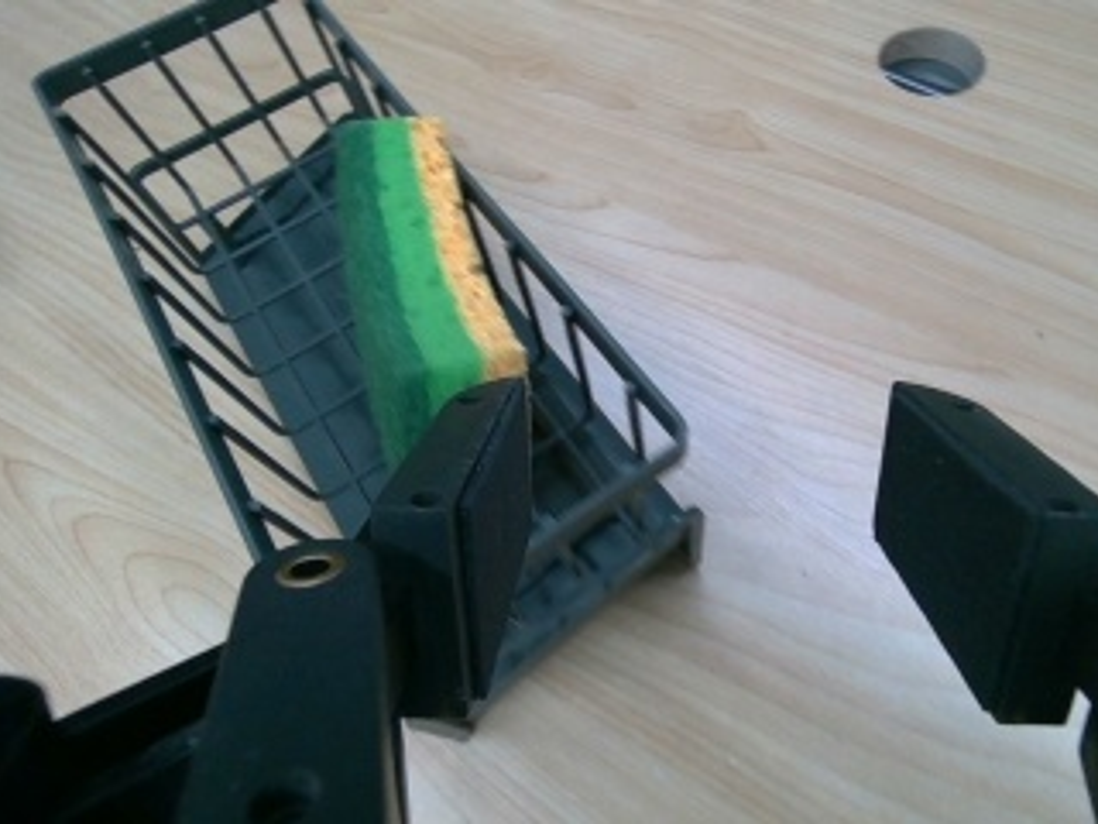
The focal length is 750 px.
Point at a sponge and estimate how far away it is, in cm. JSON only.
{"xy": [440, 345], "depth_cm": 15.5}
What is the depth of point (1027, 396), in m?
0.273
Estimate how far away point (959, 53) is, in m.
0.369
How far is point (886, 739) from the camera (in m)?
0.224
